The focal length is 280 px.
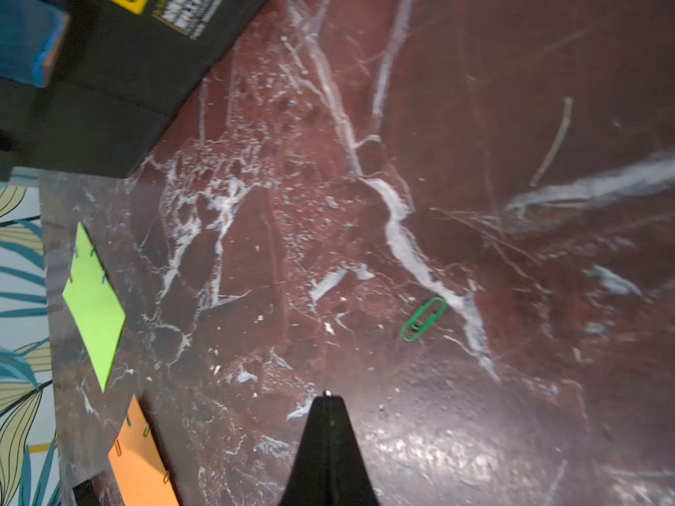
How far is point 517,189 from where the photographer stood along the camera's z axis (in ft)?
0.425

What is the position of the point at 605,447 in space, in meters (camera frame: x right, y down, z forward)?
(0.104, 0.071, 0.117)

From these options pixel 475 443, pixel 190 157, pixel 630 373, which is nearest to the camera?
pixel 630 373

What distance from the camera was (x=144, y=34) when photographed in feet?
0.634

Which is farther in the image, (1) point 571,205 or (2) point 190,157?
(2) point 190,157

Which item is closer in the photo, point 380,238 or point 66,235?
point 380,238

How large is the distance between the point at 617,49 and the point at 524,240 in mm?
73

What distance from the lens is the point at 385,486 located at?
0.551 feet

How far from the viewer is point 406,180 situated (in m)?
0.156

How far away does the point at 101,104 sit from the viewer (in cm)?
23.2

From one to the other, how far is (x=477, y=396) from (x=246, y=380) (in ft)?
0.570

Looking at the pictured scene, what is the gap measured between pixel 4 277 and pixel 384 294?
89.3cm

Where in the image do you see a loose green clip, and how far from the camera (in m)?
(423, 319), 0.154 m

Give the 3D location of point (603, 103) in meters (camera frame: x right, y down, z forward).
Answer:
(0.102, -0.054, 0.113)

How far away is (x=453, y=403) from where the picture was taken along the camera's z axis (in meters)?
0.147

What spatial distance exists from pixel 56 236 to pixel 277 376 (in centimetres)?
61.7

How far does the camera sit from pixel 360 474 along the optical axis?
6.5 centimetres

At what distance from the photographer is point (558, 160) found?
4.78 inches
